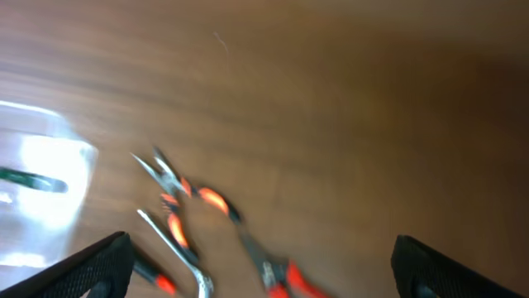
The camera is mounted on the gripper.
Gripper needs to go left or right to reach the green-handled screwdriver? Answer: Left
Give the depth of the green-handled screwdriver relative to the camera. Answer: Approx. 33.4 cm
